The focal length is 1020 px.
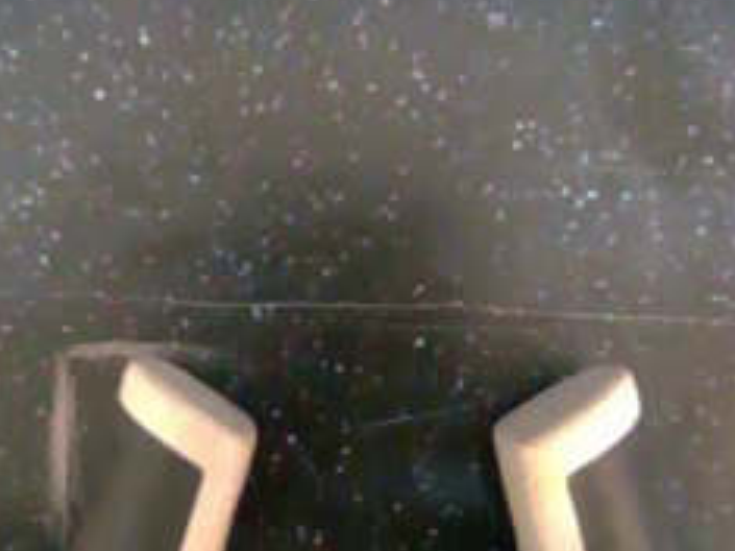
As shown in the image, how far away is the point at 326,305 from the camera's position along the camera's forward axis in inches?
3.77

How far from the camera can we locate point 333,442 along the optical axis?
9.5cm

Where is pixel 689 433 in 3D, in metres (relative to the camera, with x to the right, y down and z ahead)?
(0.031, 0.015, 0.099)

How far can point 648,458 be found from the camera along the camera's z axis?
98 millimetres

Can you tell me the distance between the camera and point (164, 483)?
3.36 inches

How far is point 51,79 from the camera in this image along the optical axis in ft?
0.310

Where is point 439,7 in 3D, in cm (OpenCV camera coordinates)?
(0.6, -2.4, 9.8)

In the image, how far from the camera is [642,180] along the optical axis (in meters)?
0.099

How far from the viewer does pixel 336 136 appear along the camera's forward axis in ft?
0.317

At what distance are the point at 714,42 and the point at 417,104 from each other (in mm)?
29

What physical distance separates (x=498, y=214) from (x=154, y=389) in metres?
0.036

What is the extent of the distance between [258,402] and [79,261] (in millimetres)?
21

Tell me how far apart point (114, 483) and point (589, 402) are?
4.2 centimetres

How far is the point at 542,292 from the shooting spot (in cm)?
9.8

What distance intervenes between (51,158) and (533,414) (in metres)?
0.050

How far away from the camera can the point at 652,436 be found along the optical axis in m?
0.098

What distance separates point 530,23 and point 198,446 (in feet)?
0.163

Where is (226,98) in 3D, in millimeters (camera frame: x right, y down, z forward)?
(-13, -16, 96)
